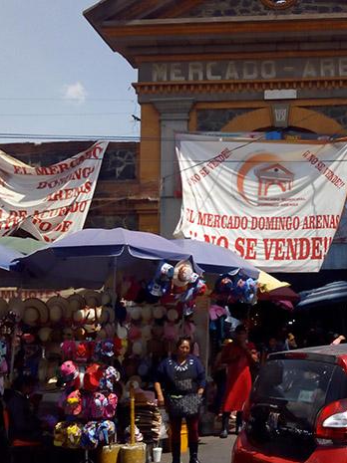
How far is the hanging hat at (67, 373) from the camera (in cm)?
823.4
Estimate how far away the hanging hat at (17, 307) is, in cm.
1034.4
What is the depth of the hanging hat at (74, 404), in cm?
815.6
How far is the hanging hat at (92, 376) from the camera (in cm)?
825.0
